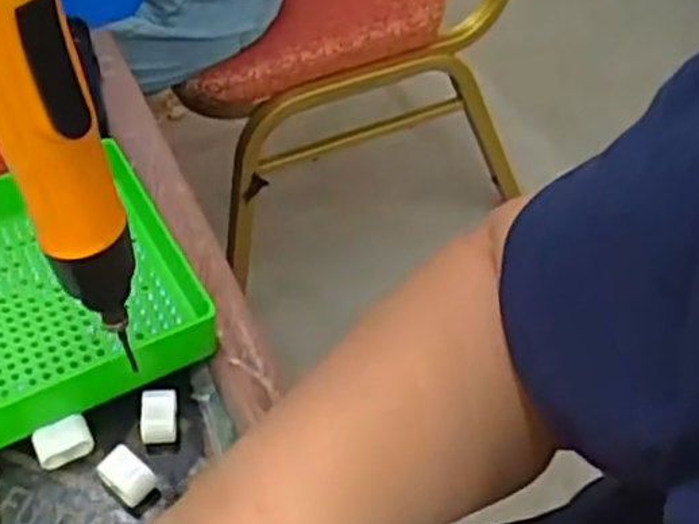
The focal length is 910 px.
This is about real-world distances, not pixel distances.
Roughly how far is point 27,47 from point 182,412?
24.3 centimetres

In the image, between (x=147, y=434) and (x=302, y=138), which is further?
(x=302, y=138)

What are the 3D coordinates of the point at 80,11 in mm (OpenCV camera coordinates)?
(-310, -288, 1001)

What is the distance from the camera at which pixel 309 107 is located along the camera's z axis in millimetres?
1090

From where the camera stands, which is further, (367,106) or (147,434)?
(367,106)

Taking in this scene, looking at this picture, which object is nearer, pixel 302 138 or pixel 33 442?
pixel 33 442

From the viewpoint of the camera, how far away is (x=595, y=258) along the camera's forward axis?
0.312m

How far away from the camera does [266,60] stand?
1050mm

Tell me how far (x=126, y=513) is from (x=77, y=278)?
125 millimetres

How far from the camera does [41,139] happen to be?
0.904 feet

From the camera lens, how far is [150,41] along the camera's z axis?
991 mm

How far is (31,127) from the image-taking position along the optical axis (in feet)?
0.895

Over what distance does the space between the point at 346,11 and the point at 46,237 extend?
0.822m

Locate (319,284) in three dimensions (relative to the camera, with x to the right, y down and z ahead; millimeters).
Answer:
(-48, 32, 1388)

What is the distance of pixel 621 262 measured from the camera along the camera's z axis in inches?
11.55

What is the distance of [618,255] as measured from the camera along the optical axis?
295 millimetres

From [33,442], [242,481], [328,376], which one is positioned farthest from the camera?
[33,442]

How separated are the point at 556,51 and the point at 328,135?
0.753 meters

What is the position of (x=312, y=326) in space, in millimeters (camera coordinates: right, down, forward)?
(-61, 99, 1448)

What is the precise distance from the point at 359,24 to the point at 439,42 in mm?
135

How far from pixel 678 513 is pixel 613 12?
1.648m

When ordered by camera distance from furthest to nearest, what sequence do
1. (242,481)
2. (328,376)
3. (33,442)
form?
(33,442) > (328,376) > (242,481)

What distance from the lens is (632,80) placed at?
1.821 meters
